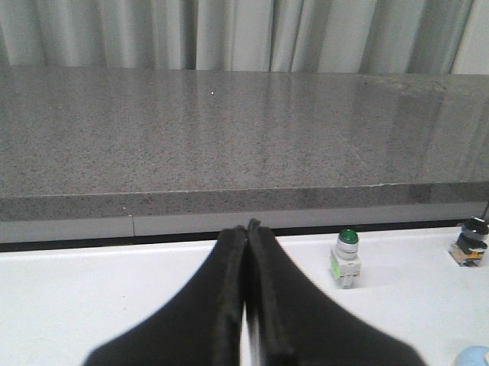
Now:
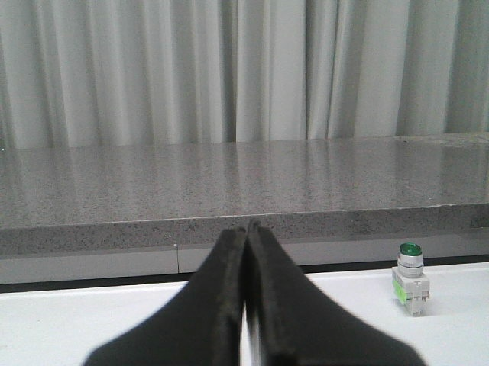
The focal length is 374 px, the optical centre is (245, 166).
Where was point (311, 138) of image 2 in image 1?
[274, 70]
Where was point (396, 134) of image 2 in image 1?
[359, 70]
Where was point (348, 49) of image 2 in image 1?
out of view
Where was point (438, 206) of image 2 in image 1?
[381, 185]
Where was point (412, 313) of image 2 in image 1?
[343, 286]
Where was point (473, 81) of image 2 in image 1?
[443, 19]
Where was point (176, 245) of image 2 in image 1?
[130, 216]
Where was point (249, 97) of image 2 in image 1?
[211, 21]
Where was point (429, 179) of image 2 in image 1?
[378, 145]
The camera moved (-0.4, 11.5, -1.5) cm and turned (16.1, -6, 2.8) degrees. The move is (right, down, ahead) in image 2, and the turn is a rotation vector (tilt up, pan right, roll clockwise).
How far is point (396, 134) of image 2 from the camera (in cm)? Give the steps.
In image 1: (359, 70)
Lens distortion: small
Corrected for the turn = (359, 70) rotated by (-16.1, 6, -2.8) degrees = (396, 169)
Disparity in y = 169 − 134 = 35 px
Pixels from centre = 169 − 166 = 3 px
Depth = (focal length × move down − pixels from centre × move ahead) ÷ disparity = (374 × 11.5 − 3 × (-1.5)) ÷ 35 = (4301 − (-4.5)) ÷ 35 = 4305.5 ÷ 35 = 123.0 cm
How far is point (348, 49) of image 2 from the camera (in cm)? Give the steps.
In image 1: out of view, so can't triangulate
Estimated depth ≈ 111.4 cm
